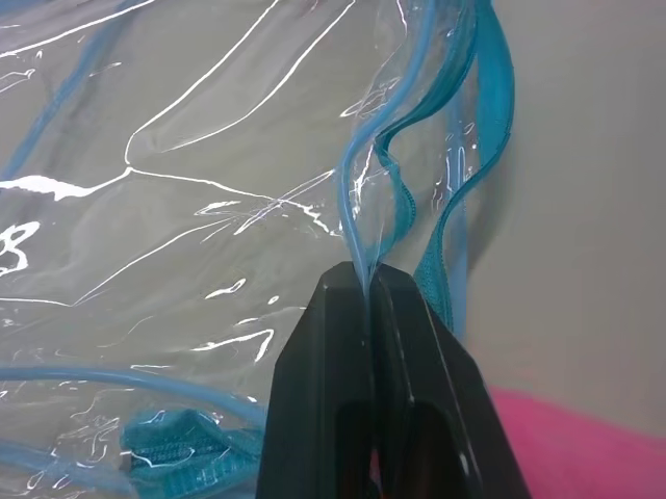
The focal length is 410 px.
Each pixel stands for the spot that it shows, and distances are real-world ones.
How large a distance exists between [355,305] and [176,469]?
62 millimetres

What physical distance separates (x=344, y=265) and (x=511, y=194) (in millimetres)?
72

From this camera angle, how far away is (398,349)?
0.065 meters

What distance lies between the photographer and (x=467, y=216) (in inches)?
5.01

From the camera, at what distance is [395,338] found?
0.067 meters

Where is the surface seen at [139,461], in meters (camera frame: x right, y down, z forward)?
(-0.047, 0.051, 0.099)

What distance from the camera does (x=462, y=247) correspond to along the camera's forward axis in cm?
12.4

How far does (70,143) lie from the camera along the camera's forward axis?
0.165m

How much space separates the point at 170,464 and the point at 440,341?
72 mm

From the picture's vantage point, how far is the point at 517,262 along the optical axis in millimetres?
123

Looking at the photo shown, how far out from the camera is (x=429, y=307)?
0.074 meters

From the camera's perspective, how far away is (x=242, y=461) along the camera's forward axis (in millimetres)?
90

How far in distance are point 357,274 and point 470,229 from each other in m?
0.057

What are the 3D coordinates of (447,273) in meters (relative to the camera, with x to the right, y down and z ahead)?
(0.034, 0.007, 0.120)

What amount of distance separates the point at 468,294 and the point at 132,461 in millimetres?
99

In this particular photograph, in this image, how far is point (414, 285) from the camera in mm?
79

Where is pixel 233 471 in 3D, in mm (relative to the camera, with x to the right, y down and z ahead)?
(-22, 49, 90)
